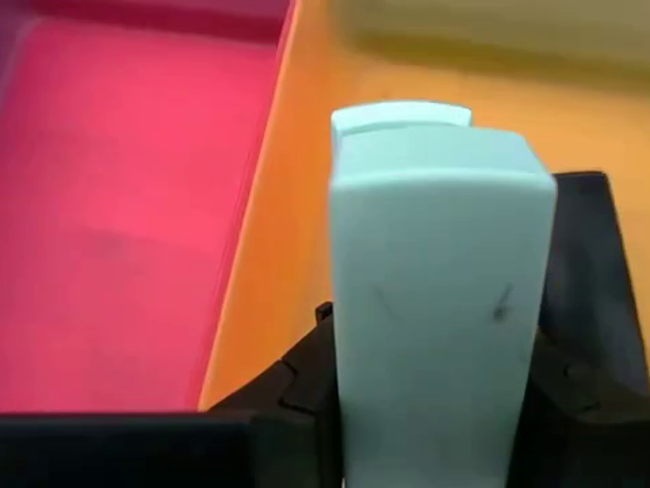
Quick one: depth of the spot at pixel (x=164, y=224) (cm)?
21.2 cm
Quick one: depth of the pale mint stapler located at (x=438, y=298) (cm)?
5.8 cm
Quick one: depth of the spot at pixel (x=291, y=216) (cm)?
18.2 cm
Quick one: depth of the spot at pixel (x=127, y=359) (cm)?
20.3 cm
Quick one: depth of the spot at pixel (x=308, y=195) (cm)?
19.0 cm
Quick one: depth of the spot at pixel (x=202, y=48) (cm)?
22.5 cm
